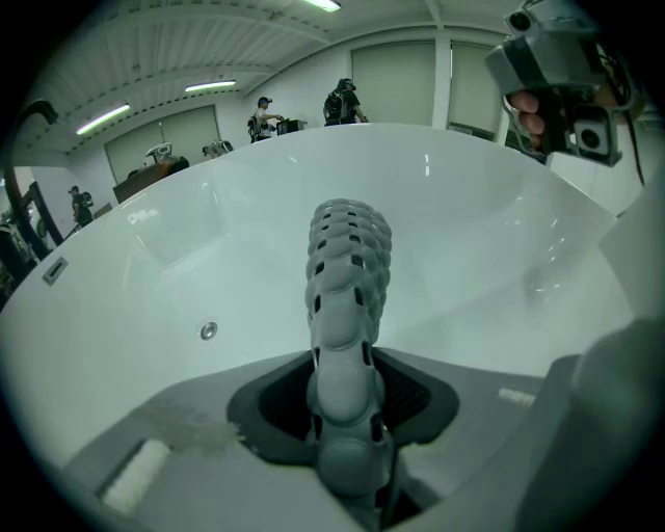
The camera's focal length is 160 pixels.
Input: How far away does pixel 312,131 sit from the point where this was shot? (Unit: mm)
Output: Around 309 mm.
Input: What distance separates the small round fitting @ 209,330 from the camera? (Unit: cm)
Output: Somewhere near 41.5 cm.
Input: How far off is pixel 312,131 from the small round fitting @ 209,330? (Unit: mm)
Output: That's roughly 662 mm.
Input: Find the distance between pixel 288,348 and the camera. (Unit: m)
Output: Its depth is about 0.400 m.
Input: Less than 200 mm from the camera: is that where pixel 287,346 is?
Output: nope
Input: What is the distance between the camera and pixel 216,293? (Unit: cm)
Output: 52.5 cm.
